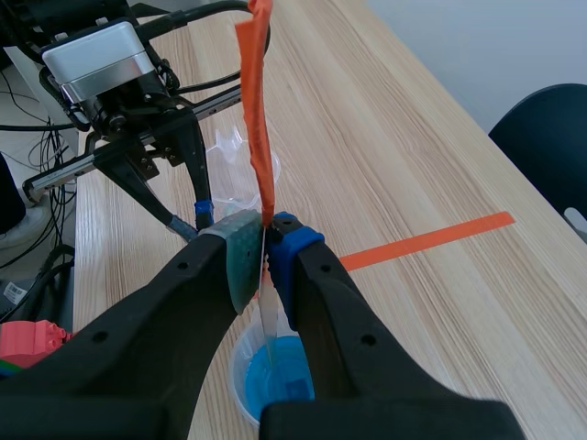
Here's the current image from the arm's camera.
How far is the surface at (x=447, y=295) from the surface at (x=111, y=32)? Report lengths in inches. 15.1 inches
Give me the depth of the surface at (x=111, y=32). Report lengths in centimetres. 19.4 centimetres
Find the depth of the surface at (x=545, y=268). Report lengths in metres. 0.414 metres
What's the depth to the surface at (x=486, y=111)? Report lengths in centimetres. 88.7 centimetres
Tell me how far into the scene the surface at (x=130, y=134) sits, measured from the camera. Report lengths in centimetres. 25.5 centimetres
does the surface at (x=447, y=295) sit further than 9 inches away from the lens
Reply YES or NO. YES
